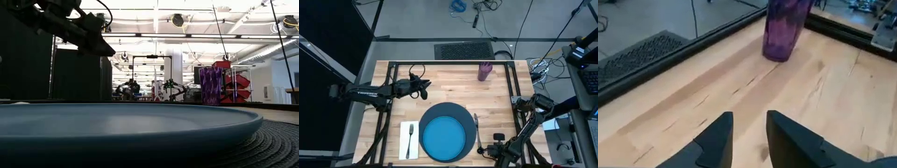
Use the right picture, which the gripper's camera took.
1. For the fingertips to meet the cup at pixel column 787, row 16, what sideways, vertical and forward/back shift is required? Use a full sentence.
Measured from the fingertips in the gripper frame, the cup at pixel column 787, row 16 lies 9.2 cm to the right, 2.5 cm up and 34.1 cm forward.
